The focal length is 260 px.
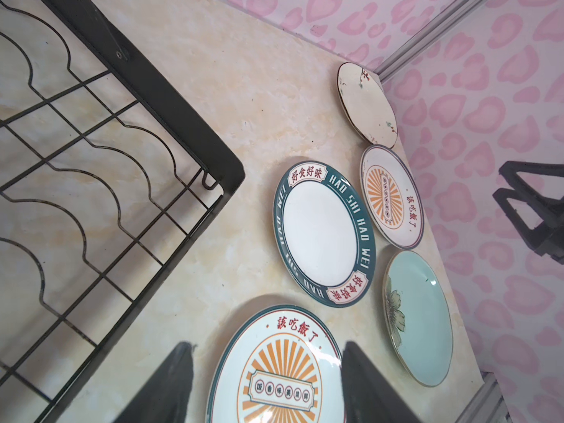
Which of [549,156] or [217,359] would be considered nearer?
[217,359]

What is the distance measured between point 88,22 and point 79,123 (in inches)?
3.18

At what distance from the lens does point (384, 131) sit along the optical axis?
600mm

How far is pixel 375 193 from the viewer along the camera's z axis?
516mm

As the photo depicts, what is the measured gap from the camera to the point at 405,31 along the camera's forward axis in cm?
63.7

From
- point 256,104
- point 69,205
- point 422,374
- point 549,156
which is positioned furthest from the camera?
point 549,156

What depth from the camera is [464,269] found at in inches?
24.99

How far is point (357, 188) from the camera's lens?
49.2 cm

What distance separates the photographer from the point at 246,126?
1.200 ft

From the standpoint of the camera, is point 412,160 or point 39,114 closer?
point 39,114

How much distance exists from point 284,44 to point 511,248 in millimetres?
608

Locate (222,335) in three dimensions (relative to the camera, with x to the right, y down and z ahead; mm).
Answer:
(-62, 119, 262)

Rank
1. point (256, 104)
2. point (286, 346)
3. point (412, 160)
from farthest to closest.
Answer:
point (412, 160) → point (256, 104) → point (286, 346)

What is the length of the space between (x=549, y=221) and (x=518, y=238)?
360 mm

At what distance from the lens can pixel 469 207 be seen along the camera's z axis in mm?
622

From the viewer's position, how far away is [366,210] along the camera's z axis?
447mm

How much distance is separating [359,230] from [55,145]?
402 millimetres

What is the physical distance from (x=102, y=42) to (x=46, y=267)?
18.6 centimetres

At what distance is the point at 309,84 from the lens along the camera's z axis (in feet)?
1.622

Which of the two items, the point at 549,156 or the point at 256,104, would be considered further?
the point at 549,156

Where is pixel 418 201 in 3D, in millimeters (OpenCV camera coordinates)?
(296, -21, 581)

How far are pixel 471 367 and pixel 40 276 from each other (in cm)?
71.6

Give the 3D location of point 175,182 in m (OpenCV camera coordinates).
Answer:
(-0.115, -0.028, 0.268)
